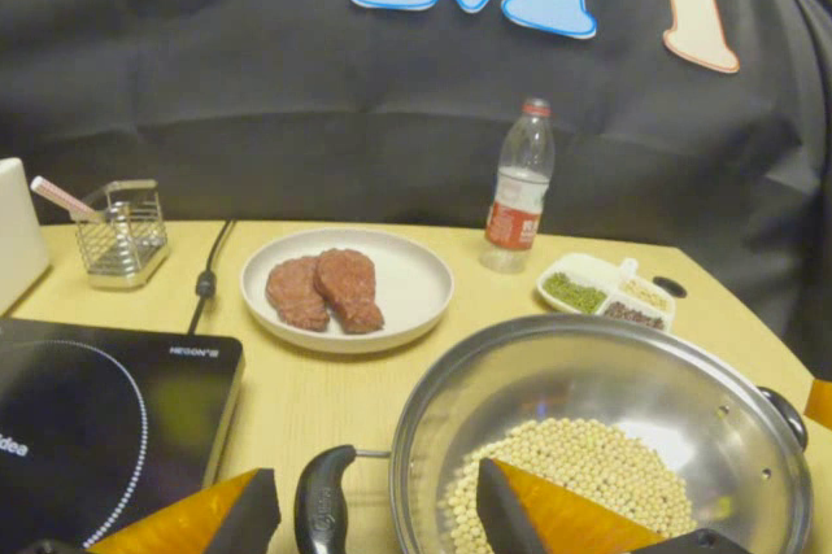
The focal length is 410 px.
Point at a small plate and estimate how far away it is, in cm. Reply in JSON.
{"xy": [414, 278], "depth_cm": 44.6}
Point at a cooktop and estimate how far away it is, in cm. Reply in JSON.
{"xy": [57, 430], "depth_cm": 18.1}
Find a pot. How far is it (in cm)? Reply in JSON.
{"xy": [610, 371], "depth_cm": 26.4}
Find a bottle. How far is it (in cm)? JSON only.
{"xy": [530, 151], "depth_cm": 40.1}
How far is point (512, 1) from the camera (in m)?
0.40
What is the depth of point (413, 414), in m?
0.19
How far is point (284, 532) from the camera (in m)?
0.20
